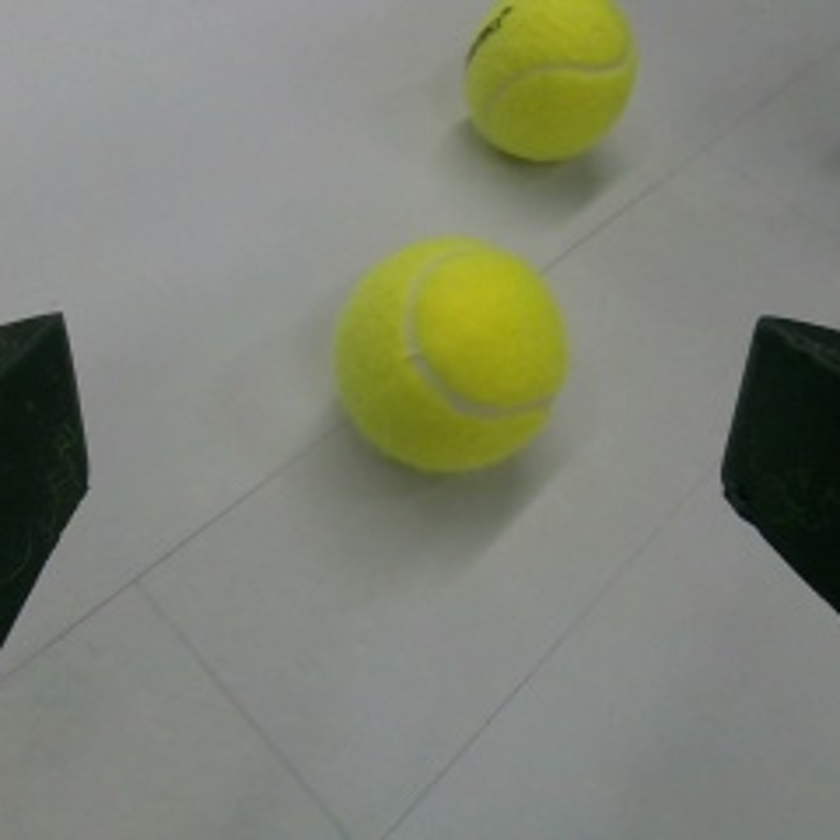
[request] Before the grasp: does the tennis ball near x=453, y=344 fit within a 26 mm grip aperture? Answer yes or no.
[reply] no
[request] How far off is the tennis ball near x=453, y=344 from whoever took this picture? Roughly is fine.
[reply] 19 cm
